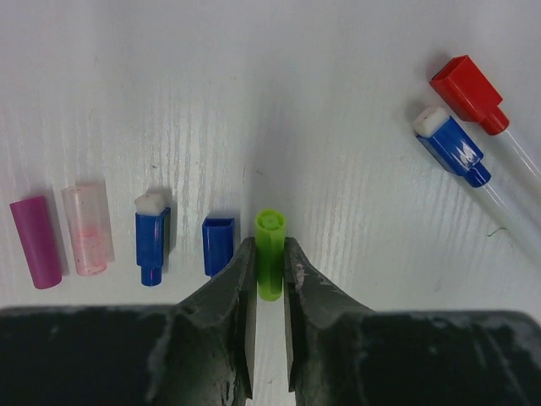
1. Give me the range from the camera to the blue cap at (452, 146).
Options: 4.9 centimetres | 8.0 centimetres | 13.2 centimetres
13.2 centimetres
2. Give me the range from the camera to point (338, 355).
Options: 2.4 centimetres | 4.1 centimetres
4.1 centimetres
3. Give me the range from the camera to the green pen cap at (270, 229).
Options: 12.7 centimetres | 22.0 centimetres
12.7 centimetres
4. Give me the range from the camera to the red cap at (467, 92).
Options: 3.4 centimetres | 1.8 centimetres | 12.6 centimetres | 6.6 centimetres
12.6 centimetres
